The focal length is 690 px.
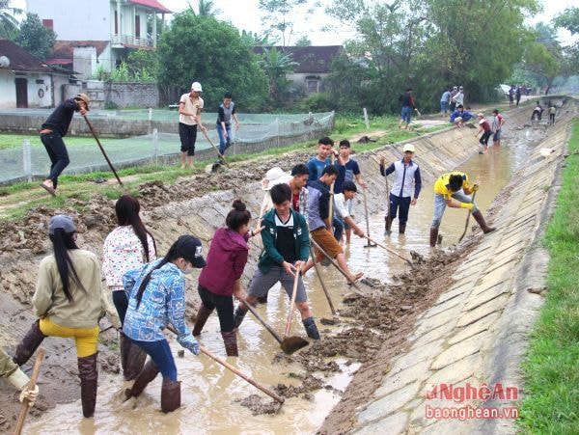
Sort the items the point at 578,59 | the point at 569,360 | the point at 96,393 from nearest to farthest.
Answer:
the point at 569,360 < the point at 96,393 < the point at 578,59

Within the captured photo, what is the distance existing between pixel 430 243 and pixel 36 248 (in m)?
7.30

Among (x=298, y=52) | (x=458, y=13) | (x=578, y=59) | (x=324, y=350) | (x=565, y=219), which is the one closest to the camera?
(x=324, y=350)

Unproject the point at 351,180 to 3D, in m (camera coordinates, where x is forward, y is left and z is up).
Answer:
(11.26, -1.02, 0.60)

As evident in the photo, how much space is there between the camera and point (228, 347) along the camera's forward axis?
711cm

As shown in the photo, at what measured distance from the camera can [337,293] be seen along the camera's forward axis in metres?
9.74

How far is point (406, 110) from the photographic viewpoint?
28219 mm

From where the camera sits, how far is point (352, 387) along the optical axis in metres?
6.51

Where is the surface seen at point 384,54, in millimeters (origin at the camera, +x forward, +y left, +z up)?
(45094, -6254, 10730)

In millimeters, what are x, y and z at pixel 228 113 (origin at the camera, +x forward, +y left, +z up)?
(15828, 1415, 2407)

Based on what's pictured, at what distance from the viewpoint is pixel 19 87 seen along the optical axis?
112 feet

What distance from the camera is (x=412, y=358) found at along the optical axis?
6.23 m

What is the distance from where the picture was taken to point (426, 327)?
23.6 feet

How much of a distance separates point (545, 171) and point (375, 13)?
96.6 feet

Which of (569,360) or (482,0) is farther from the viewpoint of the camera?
(482,0)

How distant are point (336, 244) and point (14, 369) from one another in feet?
15.6

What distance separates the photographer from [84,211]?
8891 millimetres

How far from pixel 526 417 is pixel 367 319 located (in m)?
4.69

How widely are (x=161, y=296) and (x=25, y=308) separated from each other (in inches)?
90.0

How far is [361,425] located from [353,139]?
61.4 ft

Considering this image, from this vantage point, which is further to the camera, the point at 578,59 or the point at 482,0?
the point at 578,59

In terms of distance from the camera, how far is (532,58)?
57719 mm

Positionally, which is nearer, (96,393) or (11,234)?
(96,393)
